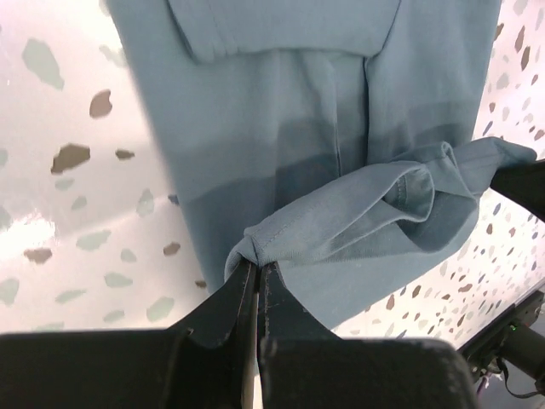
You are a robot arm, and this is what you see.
[request] How distant is pixel x=351, y=60 from pixel x=103, y=316 in centimetres? Answer in a sentence.
[reply] That's roughly 21.4 cm.
[request] Tell me whether pixel x=158, y=316 is closer to the camera than pixel x=9, y=221. Return a boolean.
[reply] false
[request] how far away is pixel x=394, y=95 from the camera in this shot
In centimetres, please. Tell me briefly.
[reply] 22.5 cm or so.
[request] From this vantage point, how far off is pixel x=103, y=316 in centimetres? Tell me briefly.
[reply] Looks like 19.3 cm.
[request] How far back from the lens is pixel x=177, y=55 in centimetres? Tell me briefly.
[reply] Close to 16.2 cm.
[request] What's the length of the vector from pixel x=158, y=316 to pixel x=492, y=169 in centimetres? Tell me briefly.
[reply] roughly 24.4 cm
[request] What's the length of the vector from pixel x=177, y=55 to pixel x=9, y=221 in centimetres? Tell me briefly.
[reply] Just about 11.2 cm.
[request] What depth does the camera see pixel x=492, y=169 at in centimetres? Answer in a sentence.
[reply] Its depth is about 22.6 cm.
